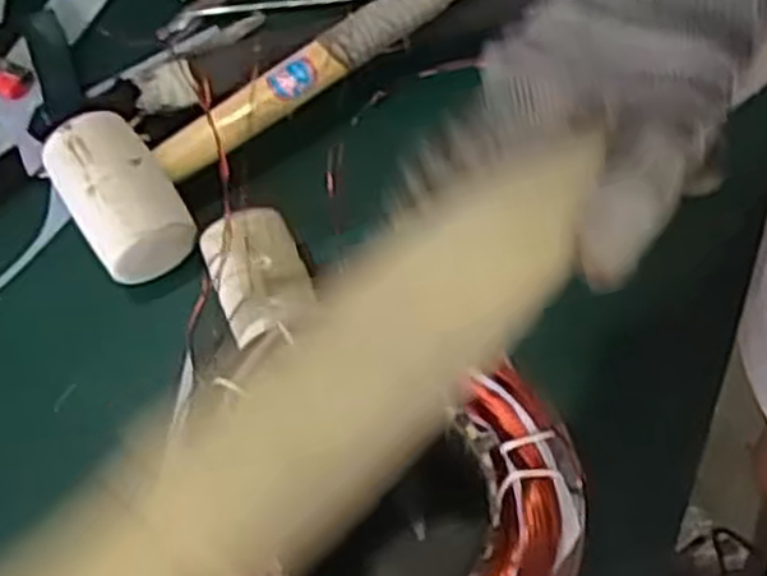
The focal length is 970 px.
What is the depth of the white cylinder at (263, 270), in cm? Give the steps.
Edges: (227, 212), (281, 328)
Real size ≈ 6.9 cm
Apparent size = √((281 - 227)² + (328 - 212)²) = 128 px
Distance = focal length · real size / apparent size = 970 · 6.9 / 128 = 52.3 cm
